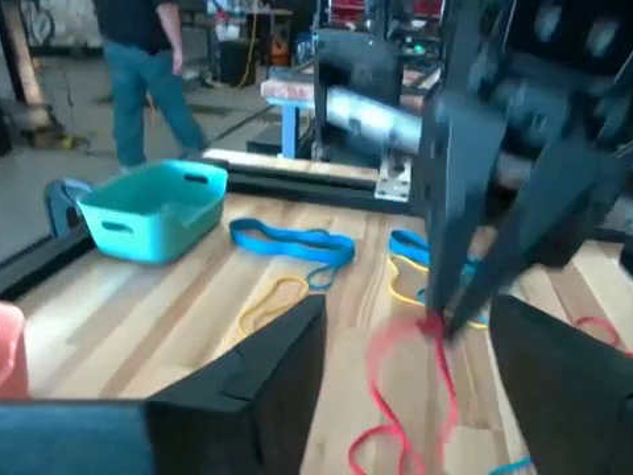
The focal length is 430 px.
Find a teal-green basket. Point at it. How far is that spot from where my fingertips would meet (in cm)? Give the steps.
Where the fingertips would meet: pixel (414, 316), depth ≈ 11.0 cm
Teal-green basket: pixel (174, 191), depth ≈ 53.9 cm
Forward = object depth − fingertip depth = 53.9 − 11.0 = 42.9 cm
Right of the fingertips ≈ -26.3 cm
Down from the fingertips ≈ -8.1 cm
Total distance = √(forward² + right² + down²) = √(42.9² + (-26.3)² + (-8.1)²) = 51.0 cm
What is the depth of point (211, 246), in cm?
47.7
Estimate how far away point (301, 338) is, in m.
0.080
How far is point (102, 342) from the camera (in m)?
0.332
